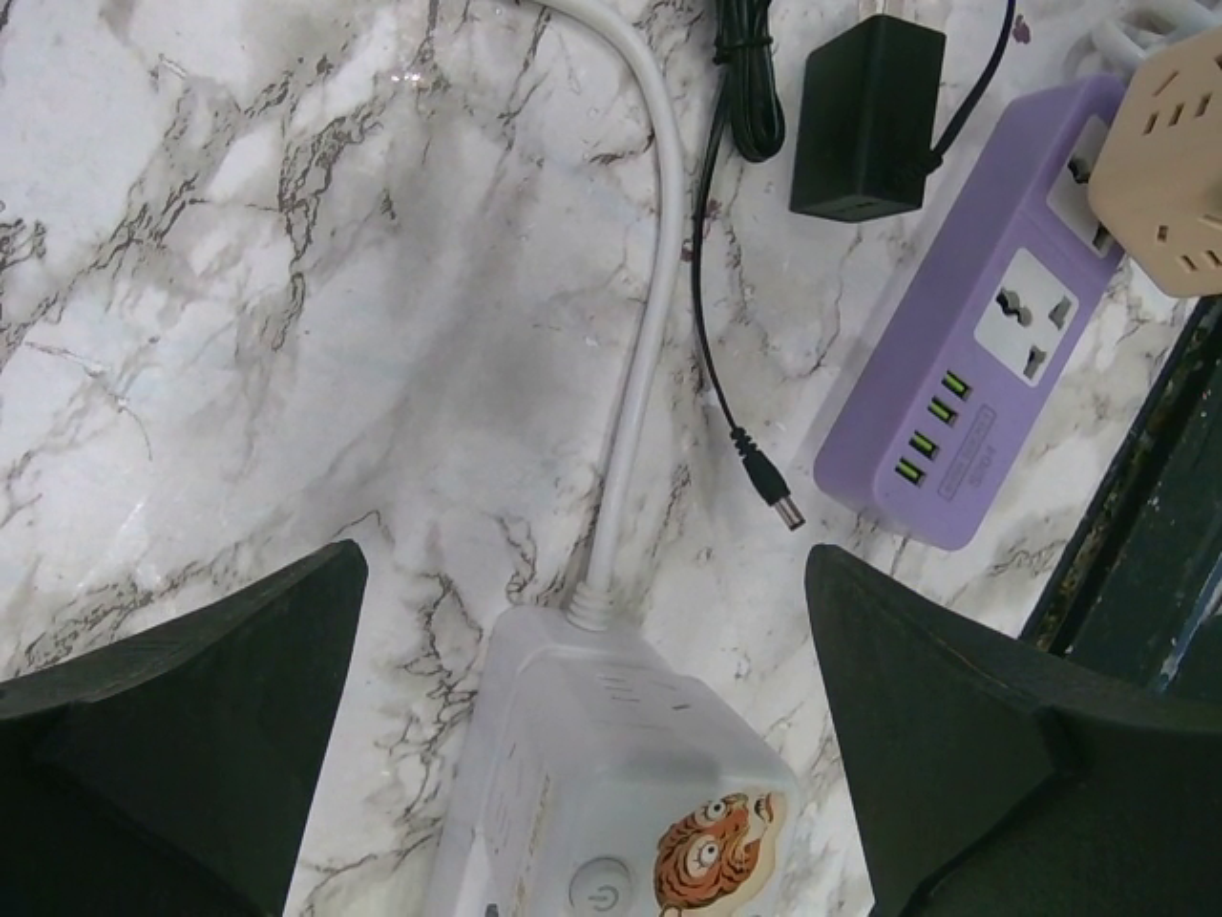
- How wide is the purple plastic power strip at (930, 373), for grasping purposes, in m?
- About 0.057 m across.
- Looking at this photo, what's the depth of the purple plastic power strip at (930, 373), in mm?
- It's 231 mm away.
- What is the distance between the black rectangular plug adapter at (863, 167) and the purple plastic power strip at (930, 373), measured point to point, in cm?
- Looks like 6.6 cm.
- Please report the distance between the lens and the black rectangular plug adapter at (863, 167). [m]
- I'd estimate 0.208 m.
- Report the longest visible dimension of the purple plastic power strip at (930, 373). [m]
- About 0.160 m, I think.
